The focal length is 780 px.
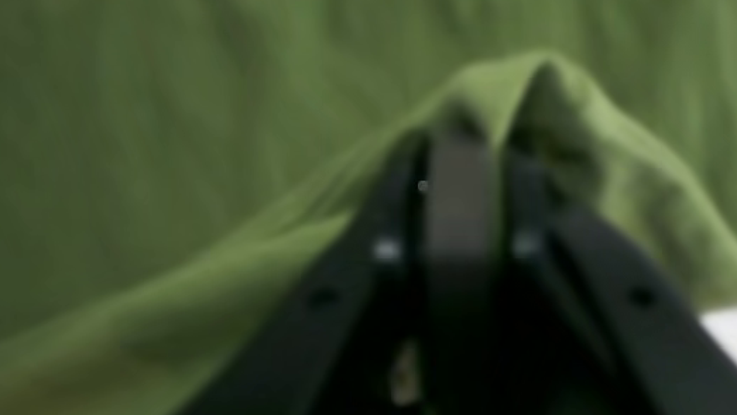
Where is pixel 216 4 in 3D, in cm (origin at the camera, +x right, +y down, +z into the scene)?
(-4.2, -5.8, 23.1)

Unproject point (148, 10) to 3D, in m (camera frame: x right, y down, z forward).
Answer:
(-0.065, -0.059, 0.249)

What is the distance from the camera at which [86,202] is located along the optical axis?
0.847 ft

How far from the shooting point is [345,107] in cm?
20.6

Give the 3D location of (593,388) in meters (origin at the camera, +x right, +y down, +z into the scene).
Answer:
(0.023, 0.019, 0.076)

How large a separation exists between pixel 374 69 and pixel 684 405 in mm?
151

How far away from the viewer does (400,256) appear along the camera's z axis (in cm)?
9.3

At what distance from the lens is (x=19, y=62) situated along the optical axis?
282 mm

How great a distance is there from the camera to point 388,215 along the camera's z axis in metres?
0.097

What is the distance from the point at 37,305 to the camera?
264 millimetres

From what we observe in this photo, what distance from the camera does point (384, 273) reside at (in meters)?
0.089

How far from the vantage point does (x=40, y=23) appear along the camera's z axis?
28.0 centimetres

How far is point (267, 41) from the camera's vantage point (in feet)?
0.720
